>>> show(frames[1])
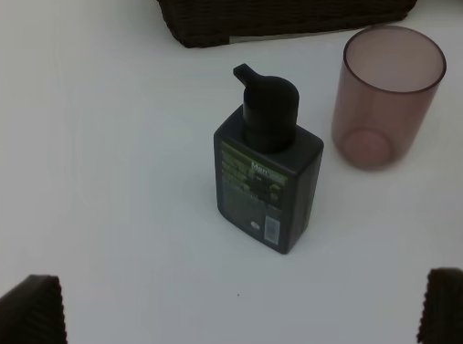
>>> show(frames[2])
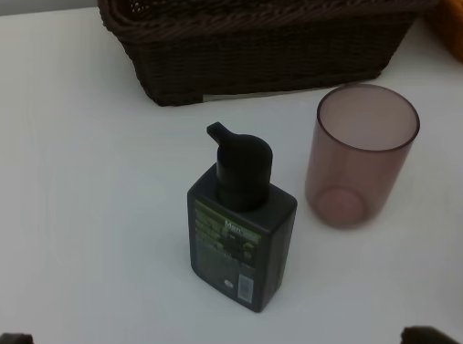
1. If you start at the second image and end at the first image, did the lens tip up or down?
down
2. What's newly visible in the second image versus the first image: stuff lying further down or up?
up
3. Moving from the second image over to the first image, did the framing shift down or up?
down
